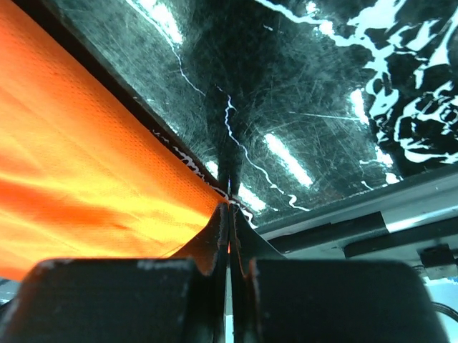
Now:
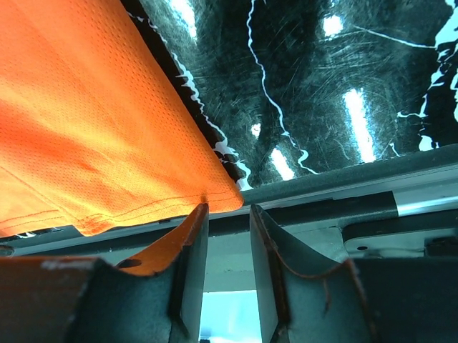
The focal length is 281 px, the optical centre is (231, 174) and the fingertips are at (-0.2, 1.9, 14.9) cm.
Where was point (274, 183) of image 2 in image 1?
[274, 220]
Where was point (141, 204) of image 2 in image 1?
[169, 249]
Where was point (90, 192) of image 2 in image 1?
[126, 246]
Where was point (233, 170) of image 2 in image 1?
[238, 215]
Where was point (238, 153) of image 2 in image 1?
[239, 203]
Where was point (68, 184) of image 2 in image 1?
[107, 243]
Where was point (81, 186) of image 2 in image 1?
[118, 243]
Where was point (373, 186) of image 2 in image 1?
[363, 208]
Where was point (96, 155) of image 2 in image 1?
[126, 216]
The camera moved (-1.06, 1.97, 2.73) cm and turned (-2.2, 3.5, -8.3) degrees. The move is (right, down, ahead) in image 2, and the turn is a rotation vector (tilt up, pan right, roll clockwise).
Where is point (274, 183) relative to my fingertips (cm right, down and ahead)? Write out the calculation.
Same point in image 1: (274, 220)
Lens distortion: small
With the camera's turn undone = (274, 220) rotated by (2.2, -3.5, 8.3) degrees = (250, 213)
Parallax in y = 213 - 183 = 30 px
Pixels from centre = 213 - 174 = 39 px
Depth = (focal length * move down - pixels from centre * move ahead) / parallax = (281 * 1.97 - 39 * 2.73) / 30 = (553.57 - 106.47) / 30 = 447.1 / 30 = 14.9 cm
Right of the camera = (x - centre x) * depth / focal length = (274 - 231) * 14.9 / 281 = 2.3 cm
Down from the camera = (y - centre y) * depth / focal length = (183 - 174) * 14.9 / 281 = 0.5 cm
Offset = (right, down, depth) - fingertips = (2.3, 0.5, 14.9) - (-0.2, 1.9, 14.9) = (2.5, -1.4, 0.0) cm
Between the fingers? maybe
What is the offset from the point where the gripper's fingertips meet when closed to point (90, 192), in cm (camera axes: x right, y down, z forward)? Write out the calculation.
Same point in image 1: (126, 246)
Lens distortion: small
With the camera's turn undone = (126, 246) rotated by (2.2, -3.5, 8.3) degrees = (98, 219)
Parallax in y = 219 - 192 = 27 px
Pixels from centre = 219 - 174 = 45 px
Depth = (focal length * move down - pixels from centre * move ahead) / parallax = (281 * 1.97 - 45 * 2.73) / 27 = (553.57 - 122.85) / 27 = 430.72 / 27 = 16.0 cm
Right of the camera = (x - centre x) * depth / focal length = (90 - 231) * 16.0 / 281 = -8.0 cm
Down from the camera = (y - centre y) * depth / focal length = (192 - 174) * 16.0 / 281 = 1.0 cm
Offset = (right, down, depth) - fingertips = (-8.0, 1.0, 16.0) - (-0.2, 1.9, 14.9) = (-7.8, -0.9, 1.1) cm
Between the fingers? no
